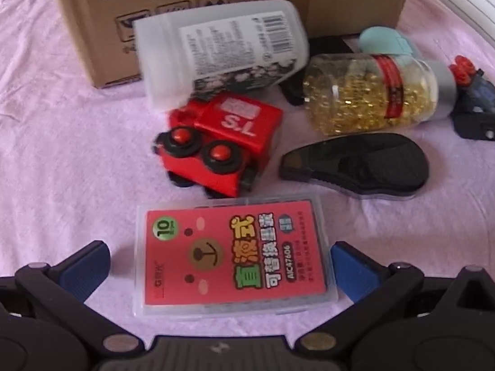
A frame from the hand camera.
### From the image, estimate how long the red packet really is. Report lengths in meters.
0.081 meters

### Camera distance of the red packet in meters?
0.139 meters

